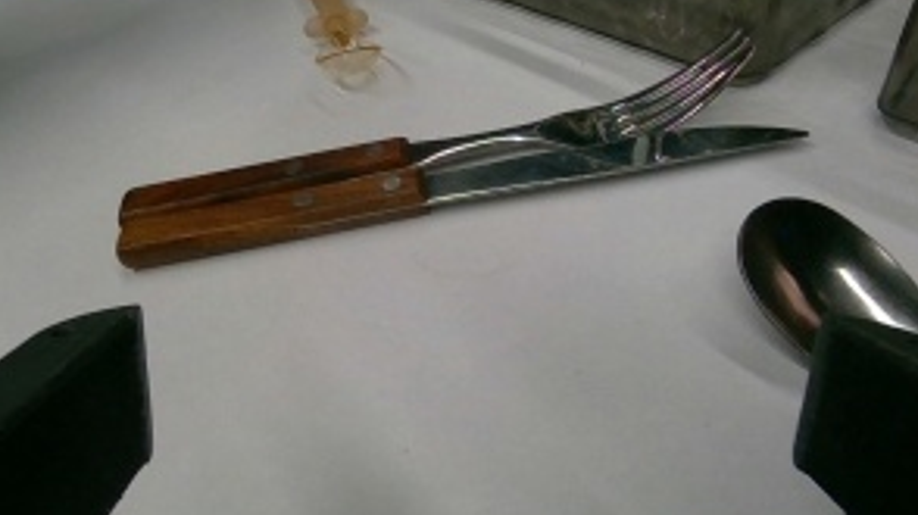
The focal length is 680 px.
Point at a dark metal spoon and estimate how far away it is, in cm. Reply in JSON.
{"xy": [835, 269], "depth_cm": 14.1}
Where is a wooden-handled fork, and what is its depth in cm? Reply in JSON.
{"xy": [491, 145], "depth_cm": 20.9}
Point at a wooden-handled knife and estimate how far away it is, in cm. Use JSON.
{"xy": [429, 191], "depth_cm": 20.3}
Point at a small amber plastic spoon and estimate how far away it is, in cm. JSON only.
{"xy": [335, 10], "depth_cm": 30.0}
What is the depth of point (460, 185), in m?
0.202
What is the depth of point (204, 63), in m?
0.305
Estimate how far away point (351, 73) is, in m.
0.270
